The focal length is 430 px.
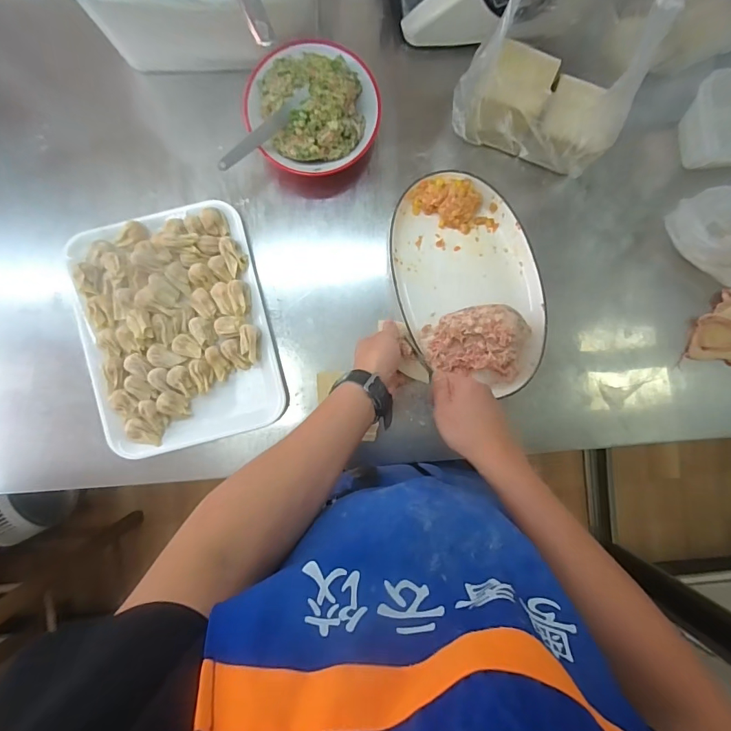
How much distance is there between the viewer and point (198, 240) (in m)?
0.58

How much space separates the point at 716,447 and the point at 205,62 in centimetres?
183.0

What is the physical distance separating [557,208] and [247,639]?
65.2 cm

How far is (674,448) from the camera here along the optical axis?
1504 millimetres

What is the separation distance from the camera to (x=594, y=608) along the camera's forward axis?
0.33 meters

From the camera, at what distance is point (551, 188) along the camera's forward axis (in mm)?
634

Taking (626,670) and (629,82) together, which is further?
(629,82)

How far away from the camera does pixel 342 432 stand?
0.42 meters

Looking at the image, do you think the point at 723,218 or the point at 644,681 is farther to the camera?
the point at 723,218

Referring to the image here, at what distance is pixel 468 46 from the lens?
23.38 inches

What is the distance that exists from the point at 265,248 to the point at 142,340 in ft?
0.69

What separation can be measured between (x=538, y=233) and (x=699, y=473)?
1385mm

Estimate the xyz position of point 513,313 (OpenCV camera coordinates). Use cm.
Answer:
(18.9, -6.6, 55.1)

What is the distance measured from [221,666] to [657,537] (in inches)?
69.81

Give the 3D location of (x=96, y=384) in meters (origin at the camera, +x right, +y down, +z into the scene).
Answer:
(-0.371, 0.027, 0.584)

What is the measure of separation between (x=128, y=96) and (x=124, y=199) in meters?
0.15

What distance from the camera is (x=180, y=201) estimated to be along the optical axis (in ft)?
1.99

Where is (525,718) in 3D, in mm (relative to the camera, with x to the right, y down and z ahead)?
(60, 134, 157)

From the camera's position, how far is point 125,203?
1.993 feet

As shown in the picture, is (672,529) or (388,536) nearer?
(388,536)

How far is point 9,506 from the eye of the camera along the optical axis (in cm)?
104.6

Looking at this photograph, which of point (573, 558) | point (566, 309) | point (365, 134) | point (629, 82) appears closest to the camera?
point (573, 558)

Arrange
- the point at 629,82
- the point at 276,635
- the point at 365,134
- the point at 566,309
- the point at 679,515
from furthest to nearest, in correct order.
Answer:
the point at 679,515 → the point at 566,309 → the point at 365,134 → the point at 629,82 → the point at 276,635
